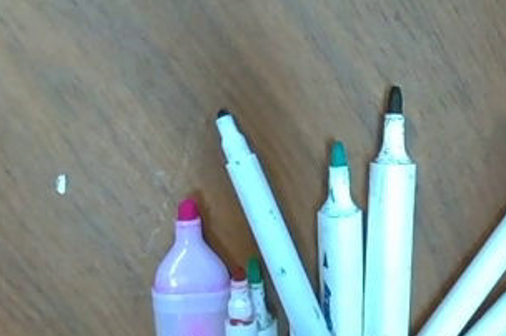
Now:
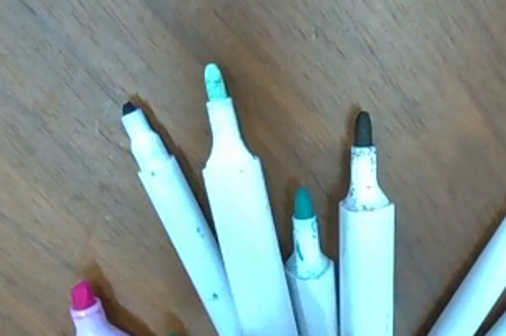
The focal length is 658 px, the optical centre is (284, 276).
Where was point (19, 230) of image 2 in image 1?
[128, 152]
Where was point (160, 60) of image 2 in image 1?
[270, 24]
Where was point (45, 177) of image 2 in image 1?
[160, 109]
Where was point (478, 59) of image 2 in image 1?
out of view
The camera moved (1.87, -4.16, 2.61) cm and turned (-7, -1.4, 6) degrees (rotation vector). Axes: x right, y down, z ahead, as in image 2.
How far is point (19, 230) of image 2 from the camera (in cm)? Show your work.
In image 1: (128, 152)
Lens distortion: small
With the camera's turn undone = (128, 152) rotated by (7, 1.4, -6) degrees = (124, 84)
Disparity in y = 84 - 230 = -146 px
Pixels from centre = 84 - 276 = -192 px
Depth = (focal length * move down - pixels from centre * move ahead) / disparity = (658 * (-4.16) - (-192) * 2.61) / (-146) = (-2737.28 - (-501.12)) / (-146) = -2236.16 / (-146) = 15.3 cm
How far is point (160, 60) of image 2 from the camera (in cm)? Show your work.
In image 1: (270, 24)
Lens distortion: small
With the camera's turn undone = (270, 24) rotated by (7, 1.4, -6) degrees = (254, -71)
Disparity in y = -71 - 60 = -131 px
Pixels from centre = -71 - 276 = -347 px
Depth = (focal length * move down - pixels from centre * move ahead) / disparity = (658 * (-4.16) - (-347) * 2.61) / (-131) = (-2737.28 - (-905.67)) / (-131) = -1831.61 / (-131) = 14.0 cm
